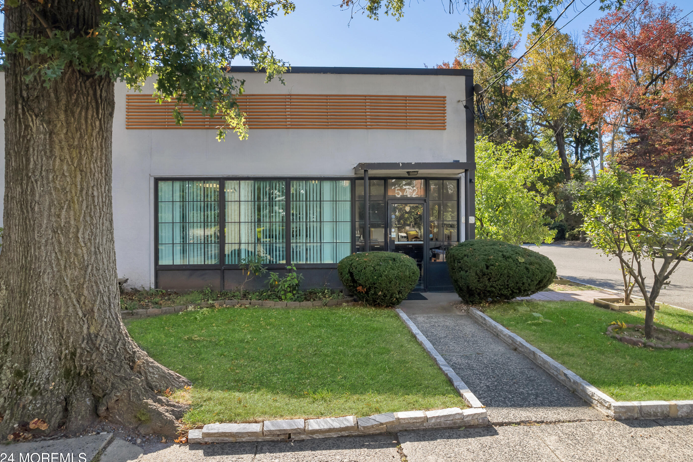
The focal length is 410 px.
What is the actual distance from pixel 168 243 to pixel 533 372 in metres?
7.54

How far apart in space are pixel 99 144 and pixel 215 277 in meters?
5.25

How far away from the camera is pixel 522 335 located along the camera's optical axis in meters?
6.13

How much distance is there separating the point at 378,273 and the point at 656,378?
4189 mm

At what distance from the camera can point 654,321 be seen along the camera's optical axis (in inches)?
278

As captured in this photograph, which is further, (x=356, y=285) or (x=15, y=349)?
(x=356, y=285)

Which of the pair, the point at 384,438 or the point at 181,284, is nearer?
the point at 384,438

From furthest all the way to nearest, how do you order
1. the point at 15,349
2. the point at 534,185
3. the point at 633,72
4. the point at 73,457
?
the point at 534,185, the point at 633,72, the point at 15,349, the point at 73,457

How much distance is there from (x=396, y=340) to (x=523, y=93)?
22.4 meters

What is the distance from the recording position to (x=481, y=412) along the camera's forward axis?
146 inches

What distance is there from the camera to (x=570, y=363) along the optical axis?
196 inches

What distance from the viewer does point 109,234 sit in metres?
4.19

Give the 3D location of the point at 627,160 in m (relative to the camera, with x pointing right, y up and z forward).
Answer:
(17.43, 4.34, 25.59)

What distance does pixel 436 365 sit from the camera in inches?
196

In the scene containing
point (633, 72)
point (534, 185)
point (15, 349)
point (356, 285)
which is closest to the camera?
point (15, 349)

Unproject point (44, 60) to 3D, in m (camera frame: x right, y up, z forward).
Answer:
(-2.84, 1.60, 3.83)

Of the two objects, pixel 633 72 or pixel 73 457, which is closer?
pixel 73 457

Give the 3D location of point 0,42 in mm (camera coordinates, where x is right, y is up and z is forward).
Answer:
(-3103, 1689, 3660)

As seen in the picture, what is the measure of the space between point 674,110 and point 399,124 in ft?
70.9

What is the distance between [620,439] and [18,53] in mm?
6367

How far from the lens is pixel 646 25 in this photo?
20904 millimetres

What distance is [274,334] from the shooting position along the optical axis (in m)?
6.24

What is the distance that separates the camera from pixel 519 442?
3429 millimetres
